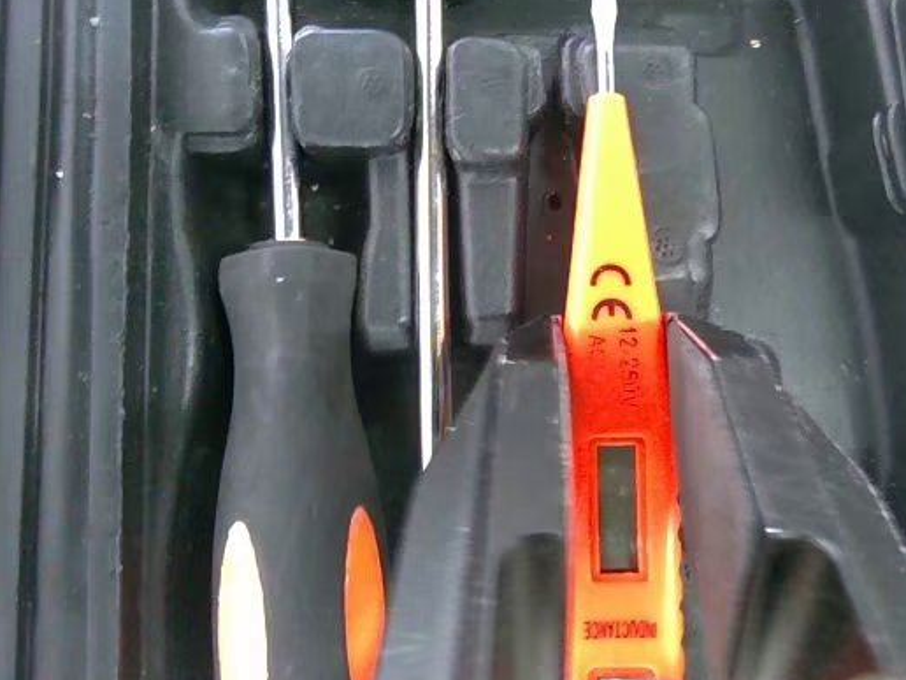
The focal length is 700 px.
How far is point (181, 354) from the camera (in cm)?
9.9
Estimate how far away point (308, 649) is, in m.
0.094
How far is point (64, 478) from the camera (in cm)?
9.0
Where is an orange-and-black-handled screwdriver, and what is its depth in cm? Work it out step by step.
Pixel: (622, 554)
Opposite edges: (566, 344), (664, 344)
Size in the image = 664 − 566 = 98 px
Actual size ≈ 1.4 cm
Depth = focal length × actual size ÷ size in the image = 700 × 1.4 ÷ 98 = 10.0 cm
